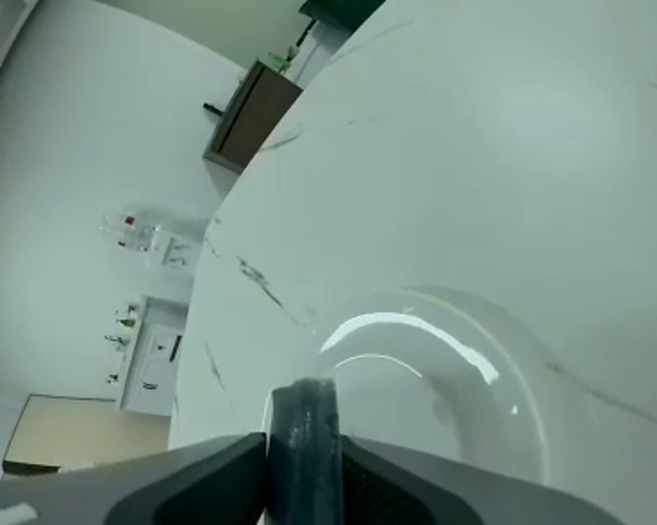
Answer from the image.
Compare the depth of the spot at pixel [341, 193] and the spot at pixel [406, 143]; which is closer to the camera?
Measured from the camera, the closer of the spot at pixel [341, 193] and the spot at pixel [406, 143] is the spot at pixel [406, 143].
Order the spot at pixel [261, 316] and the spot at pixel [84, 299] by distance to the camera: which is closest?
The spot at pixel [261, 316] and the spot at pixel [84, 299] differ in depth, and the closer of them is the spot at pixel [261, 316].
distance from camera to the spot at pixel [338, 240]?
Seen from the camera, the spot at pixel [338, 240] lies at a depth of 19.8 cm.
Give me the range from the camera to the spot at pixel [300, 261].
The distance between the lens and the spot at pixel [300, 261] is 22.7 cm.
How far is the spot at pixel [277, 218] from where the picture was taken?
In this image, the depth of the spot at pixel [277, 218] is roughly 30.1 cm.
